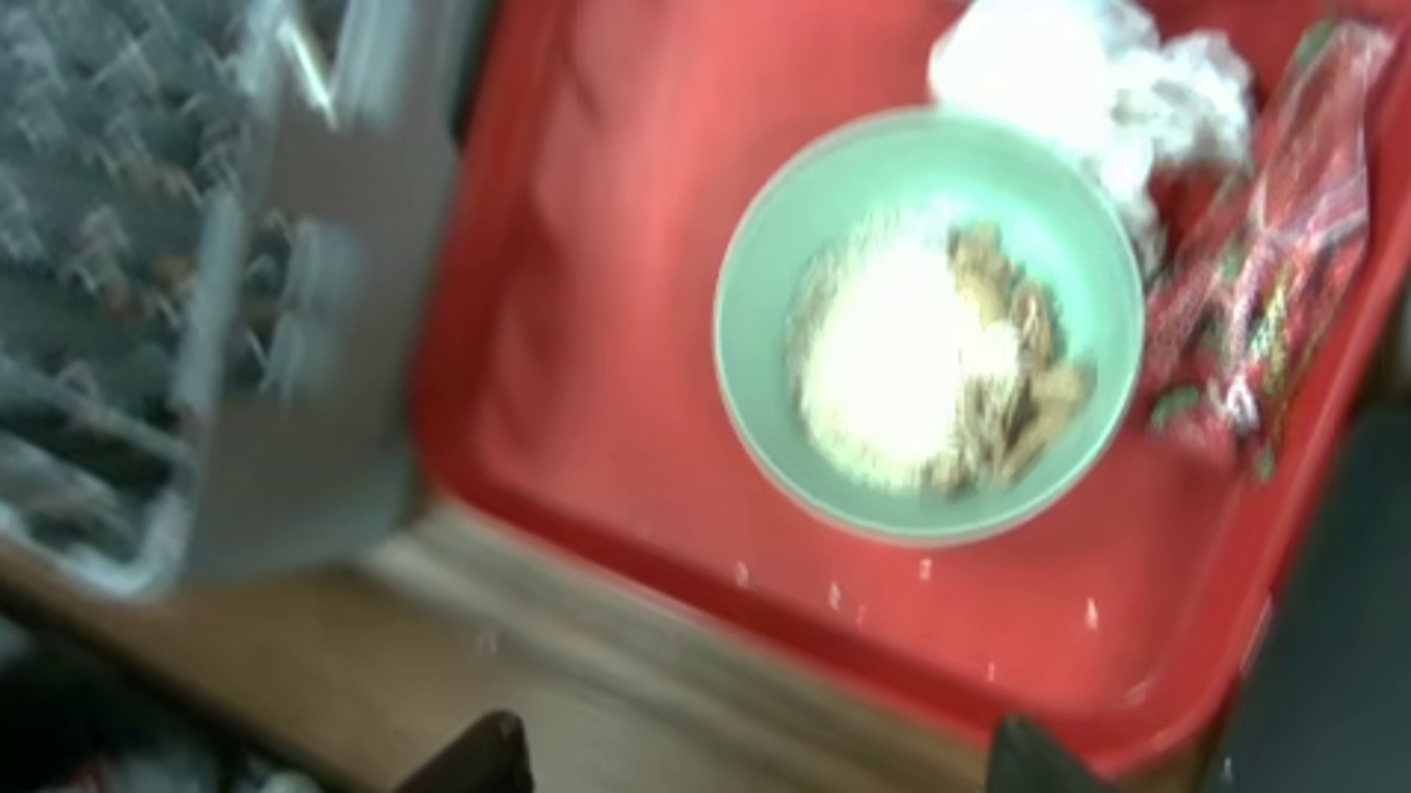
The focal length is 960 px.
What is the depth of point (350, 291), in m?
0.328
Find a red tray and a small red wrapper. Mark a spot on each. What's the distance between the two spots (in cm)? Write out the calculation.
Red tray: at (711, 28), depth ≈ 33.4 cm
Small red wrapper: at (1270, 258), depth ≈ 27.7 cm
Offset in the image plane ≈ 18.7 cm
Depth offset = 33.4 − 27.7 = 5.7 cm
Straight-line distance = √(offset in the image plane² + depth offset²) = √(18.7² + 5.7²) = 19.5 cm
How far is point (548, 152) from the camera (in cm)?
35.6
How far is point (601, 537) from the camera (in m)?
0.354
